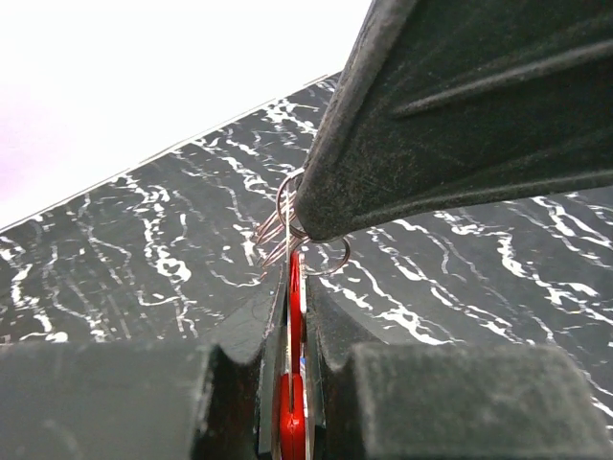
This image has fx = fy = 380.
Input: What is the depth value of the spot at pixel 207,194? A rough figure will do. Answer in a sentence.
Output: Relative to the camera, the spot at pixel 207,194 sits at a depth of 49 centimetres.
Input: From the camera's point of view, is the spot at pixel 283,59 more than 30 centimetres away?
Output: Yep
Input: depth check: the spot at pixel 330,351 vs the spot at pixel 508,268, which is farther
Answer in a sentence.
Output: Of the pair the spot at pixel 330,351 and the spot at pixel 508,268, the one farther out is the spot at pixel 508,268.
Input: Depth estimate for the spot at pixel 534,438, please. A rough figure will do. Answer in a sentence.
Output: The camera sees the spot at pixel 534,438 at a depth of 3 centimetres.
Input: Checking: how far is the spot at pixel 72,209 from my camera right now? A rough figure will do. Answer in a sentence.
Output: In camera coordinates, the spot at pixel 72,209 has a depth of 47 centimetres.
